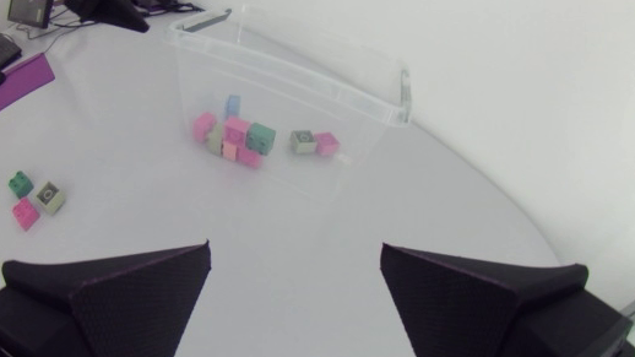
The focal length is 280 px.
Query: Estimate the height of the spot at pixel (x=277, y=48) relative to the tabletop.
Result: ~122 mm
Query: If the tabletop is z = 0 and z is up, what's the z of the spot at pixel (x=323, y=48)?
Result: ~146 mm
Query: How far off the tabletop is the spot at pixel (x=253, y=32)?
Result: ~134 mm
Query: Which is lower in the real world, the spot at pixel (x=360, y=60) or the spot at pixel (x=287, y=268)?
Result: the spot at pixel (x=287, y=268)
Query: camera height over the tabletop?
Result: ~283 mm
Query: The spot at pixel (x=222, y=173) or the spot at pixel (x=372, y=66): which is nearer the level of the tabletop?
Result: the spot at pixel (x=222, y=173)
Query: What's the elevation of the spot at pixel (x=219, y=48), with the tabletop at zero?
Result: ~174 mm
